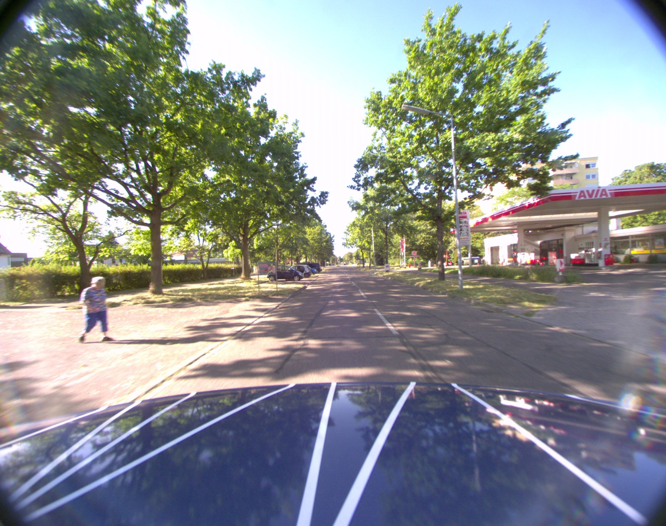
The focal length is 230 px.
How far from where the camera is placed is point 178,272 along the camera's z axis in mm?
24400

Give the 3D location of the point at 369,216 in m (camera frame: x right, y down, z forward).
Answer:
(4.18, -5.78, 27.46)

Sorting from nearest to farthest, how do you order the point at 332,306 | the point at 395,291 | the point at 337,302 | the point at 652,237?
the point at 332,306 → the point at 337,302 → the point at 395,291 → the point at 652,237

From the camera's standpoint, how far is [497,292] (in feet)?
33.6

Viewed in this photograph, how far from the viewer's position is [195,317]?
838 cm

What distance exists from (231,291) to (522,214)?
2337 centimetres

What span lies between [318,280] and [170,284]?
557 inches

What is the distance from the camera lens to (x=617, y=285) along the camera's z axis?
10.6 meters

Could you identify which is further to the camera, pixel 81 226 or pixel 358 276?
pixel 358 276

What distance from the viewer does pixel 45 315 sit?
947 cm

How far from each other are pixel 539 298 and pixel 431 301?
375cm

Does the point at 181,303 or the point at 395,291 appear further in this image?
the point at 395,291

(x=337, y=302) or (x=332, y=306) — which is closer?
(x=332, y=306)

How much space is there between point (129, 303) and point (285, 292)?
7.16 metres

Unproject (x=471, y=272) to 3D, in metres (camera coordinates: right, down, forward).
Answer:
(12.14, 0.59, 20.64)

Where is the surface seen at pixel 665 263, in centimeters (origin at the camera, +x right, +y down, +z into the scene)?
(2606, -20, 1840)

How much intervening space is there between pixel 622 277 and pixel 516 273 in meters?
4.54

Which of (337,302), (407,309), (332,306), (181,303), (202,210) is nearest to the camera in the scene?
(407,309)

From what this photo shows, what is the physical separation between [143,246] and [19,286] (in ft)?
29.3

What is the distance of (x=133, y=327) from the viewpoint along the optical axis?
7.07 meters

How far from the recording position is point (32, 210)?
1457cm

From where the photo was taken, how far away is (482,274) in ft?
62.2

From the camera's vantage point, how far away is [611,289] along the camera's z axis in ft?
33.1
